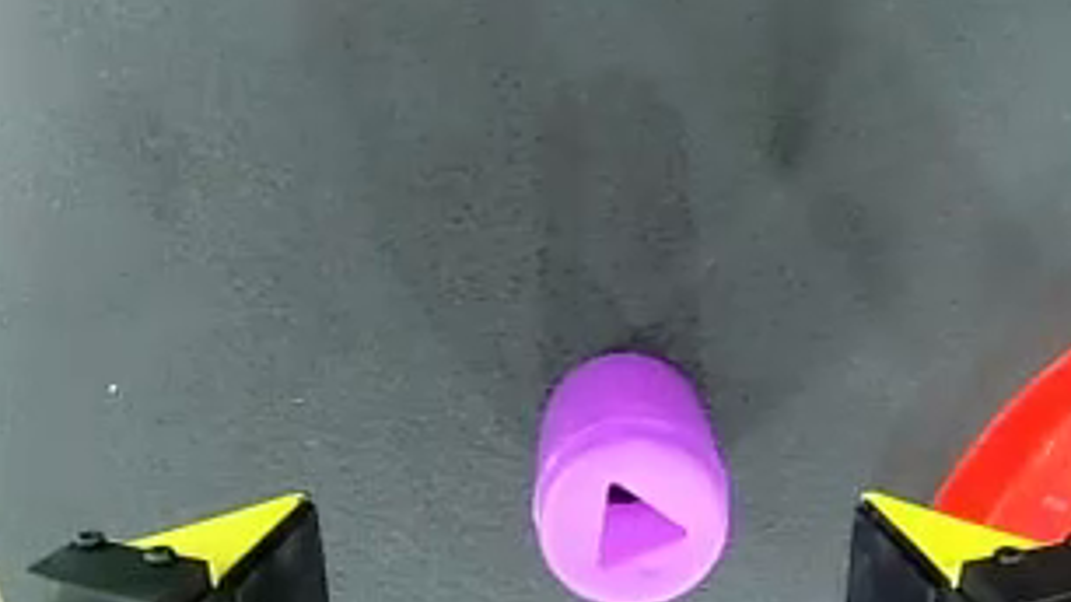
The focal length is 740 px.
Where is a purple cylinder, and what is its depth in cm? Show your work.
Pixel: (628, 477)
Edges: (533, 481), (729, 481)
Span in pixels = 729 − 533 = 196 px
Actual span ≈ 3.0 cm
Distance from the camera = focal length × actual span ÷ span in pixels = 740 × 3.0 ÷ 196 = 11.3 cm
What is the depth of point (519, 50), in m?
0.154
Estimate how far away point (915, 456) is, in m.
0.158
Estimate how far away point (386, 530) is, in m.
0.158
